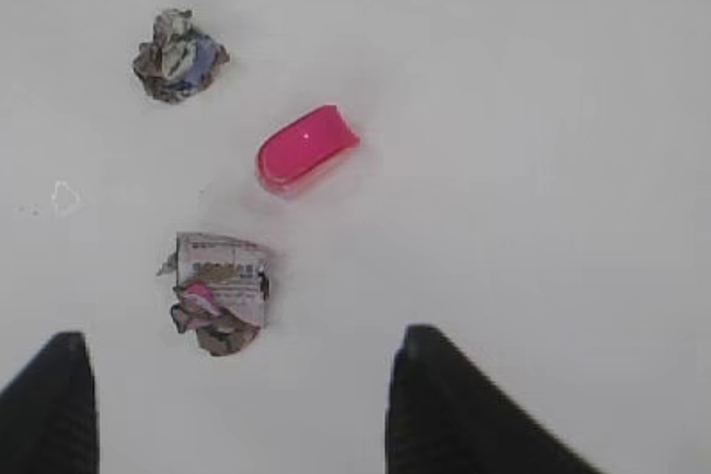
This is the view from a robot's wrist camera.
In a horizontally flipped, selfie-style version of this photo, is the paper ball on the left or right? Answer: right
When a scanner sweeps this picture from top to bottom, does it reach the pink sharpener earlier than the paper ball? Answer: yes
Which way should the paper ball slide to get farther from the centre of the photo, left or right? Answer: left
